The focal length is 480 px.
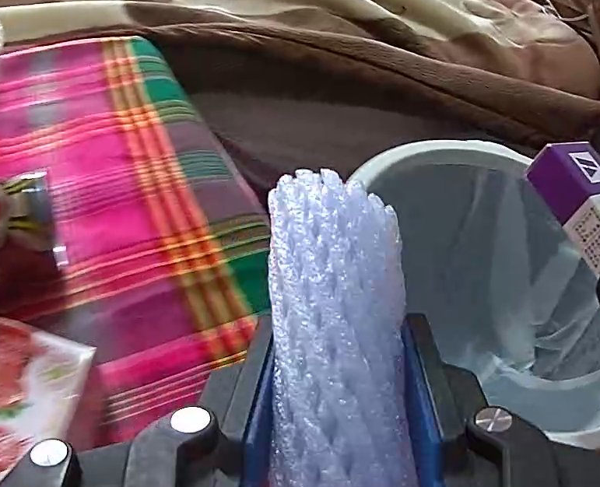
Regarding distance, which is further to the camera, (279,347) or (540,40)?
(540,40)

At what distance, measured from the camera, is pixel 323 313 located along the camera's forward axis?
0.338 ft

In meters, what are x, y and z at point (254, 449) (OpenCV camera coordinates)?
(-0.009, 0.037, 0.080)

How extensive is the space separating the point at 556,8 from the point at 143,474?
102.1 centimetres

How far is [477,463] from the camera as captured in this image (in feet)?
0.24

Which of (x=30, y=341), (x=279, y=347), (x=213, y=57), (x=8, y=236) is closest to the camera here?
(x=279, y=347)

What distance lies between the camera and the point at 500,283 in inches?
15.47

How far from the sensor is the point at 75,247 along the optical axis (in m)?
0.23

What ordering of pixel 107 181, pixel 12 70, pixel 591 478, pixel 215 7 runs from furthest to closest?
1. pixel 215 7
2. pixel 12 70
3. pixel 107 181
4. pixel 591 478

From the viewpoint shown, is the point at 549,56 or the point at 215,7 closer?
the point at 215,7

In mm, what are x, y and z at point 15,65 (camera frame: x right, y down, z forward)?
(-245, -144, 335)

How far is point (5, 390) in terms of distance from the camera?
0.15 m

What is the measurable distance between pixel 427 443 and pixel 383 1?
0.73m

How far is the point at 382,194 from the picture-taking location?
31.2 cm

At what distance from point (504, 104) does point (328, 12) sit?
10.92 inches

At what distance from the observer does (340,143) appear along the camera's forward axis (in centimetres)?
56.2

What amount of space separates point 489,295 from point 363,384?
0.34m

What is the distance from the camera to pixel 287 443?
0.09 meters

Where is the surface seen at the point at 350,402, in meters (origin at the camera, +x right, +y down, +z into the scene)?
(0.010, 0.032, 0.091)

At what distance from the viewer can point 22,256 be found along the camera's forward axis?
7.42 inches

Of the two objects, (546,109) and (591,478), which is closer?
(591,478)

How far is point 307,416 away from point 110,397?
13.1cm
